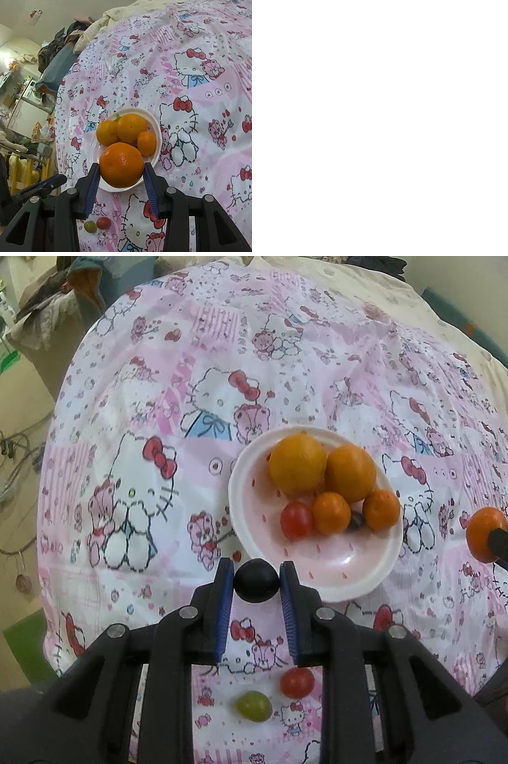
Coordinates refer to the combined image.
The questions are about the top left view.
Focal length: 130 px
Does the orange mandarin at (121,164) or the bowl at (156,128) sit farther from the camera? bowl
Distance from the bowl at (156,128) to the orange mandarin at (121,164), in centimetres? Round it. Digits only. 16
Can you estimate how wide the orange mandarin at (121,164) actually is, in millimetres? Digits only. 40
